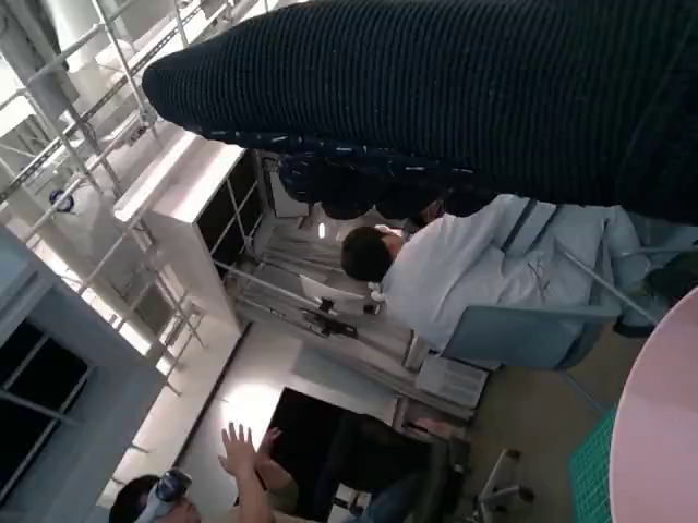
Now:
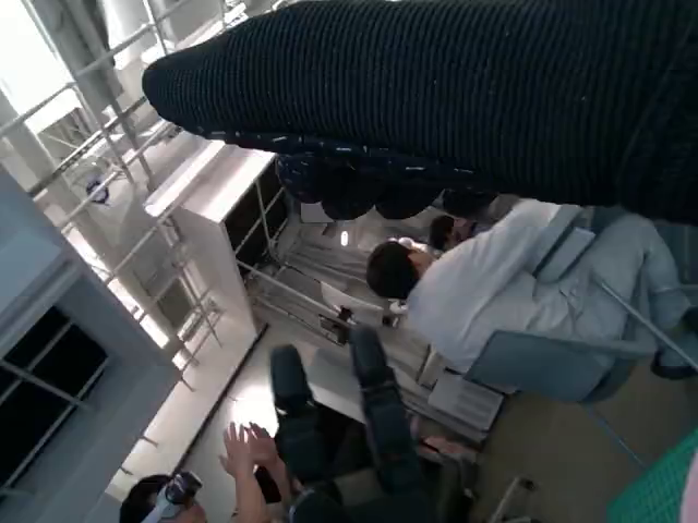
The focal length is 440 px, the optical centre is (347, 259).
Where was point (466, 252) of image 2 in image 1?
[435, 230]
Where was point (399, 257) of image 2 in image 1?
[373, 241]
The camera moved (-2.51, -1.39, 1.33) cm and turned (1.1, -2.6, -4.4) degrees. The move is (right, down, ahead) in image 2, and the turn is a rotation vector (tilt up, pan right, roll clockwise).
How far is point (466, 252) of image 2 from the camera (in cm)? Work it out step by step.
Match in image 1: (435, 230)
Lens distortion: small
With the camera's turn undone = (435, 230) rotated by (-1.1, 2.6, 4.4) degrees = (458, 246)
Disparity in x = 458 - 466 = -8 px, too small to triangulate
Estimated depth: about 134.8 cm
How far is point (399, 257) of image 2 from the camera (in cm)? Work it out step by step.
Match in image 1: (373, 241)
Lens distortion: small
With the camera's turn undone = (373, 241) rotated by (-1.1, 2.6, 4.4) degrees = (394, 252)
Disparity in x = 394 - 399 = -5 px, too small to triangulate
Estimated depth: about 144.6 cm
